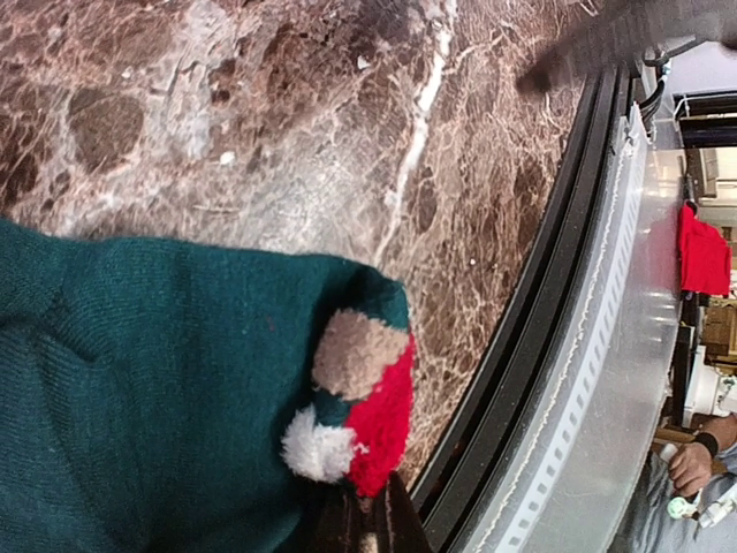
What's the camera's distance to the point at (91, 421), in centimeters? 5.4 cm
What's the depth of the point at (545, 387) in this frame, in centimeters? 16.7 cm
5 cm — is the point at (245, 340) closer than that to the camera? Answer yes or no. No
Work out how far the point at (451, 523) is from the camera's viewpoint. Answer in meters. 0.135 m
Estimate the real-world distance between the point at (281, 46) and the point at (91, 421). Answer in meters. 0.088 m
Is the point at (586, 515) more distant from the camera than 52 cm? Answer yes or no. No
